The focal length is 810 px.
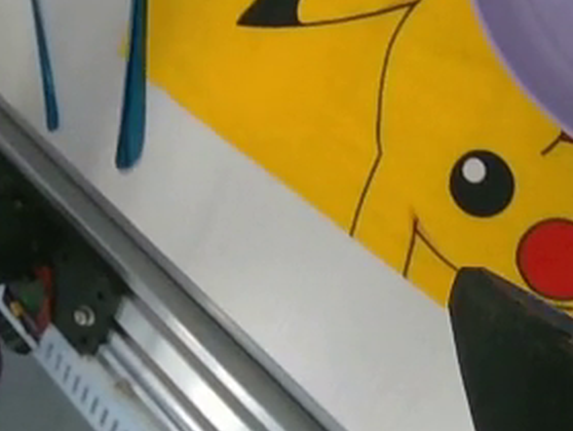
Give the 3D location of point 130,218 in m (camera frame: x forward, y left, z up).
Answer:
(0.493, 0.097, -0.002)

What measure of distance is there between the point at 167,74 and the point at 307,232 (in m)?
0.12

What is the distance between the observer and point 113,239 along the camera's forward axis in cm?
50.4

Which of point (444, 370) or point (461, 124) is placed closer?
point (461, 124)

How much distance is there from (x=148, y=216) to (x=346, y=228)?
144mm

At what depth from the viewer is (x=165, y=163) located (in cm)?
46.3

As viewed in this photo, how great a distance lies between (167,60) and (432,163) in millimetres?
170

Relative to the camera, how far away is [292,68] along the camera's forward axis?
39.2 centimetres

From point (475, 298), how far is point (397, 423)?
27.2cm

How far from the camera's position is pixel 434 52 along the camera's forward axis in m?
0.34

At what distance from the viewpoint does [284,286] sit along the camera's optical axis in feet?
1.40

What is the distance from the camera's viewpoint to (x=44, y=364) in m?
0.58

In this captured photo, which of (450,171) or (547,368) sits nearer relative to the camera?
(547,368)

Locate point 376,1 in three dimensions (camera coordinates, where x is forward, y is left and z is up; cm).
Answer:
(35.5, -4.0, 9.5)

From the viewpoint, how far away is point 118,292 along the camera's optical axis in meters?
0.50

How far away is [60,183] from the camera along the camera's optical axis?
526 mm

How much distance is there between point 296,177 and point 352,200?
0.110 ft

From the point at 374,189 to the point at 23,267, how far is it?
27.5 cm

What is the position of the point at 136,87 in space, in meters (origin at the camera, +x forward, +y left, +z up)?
(0.463, 0.088, 0.075)

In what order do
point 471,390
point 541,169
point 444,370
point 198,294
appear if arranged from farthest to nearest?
1. point 198,294
2. point 444,370
3. point 541,169
4. point 471,390

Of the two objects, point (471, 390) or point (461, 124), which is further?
point (461, 124)

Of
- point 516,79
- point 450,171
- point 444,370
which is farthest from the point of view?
point 444,370

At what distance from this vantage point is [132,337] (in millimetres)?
513
